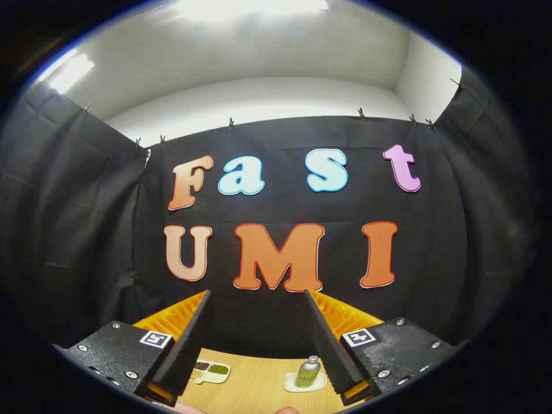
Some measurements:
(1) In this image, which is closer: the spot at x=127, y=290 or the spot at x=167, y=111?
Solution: the spot at x=127, y=290
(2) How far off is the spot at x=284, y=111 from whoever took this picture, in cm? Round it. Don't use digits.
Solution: one hundred seven centimetres
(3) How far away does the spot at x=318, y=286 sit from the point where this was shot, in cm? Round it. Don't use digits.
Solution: sixty-three centimetres
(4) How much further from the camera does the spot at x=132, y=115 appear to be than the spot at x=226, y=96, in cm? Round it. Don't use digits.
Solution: twenty-one centimetres
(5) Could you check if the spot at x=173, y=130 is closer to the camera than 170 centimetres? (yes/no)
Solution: yes
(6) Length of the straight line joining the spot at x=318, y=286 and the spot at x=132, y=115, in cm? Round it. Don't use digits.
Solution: two hundred forty-six centimetres
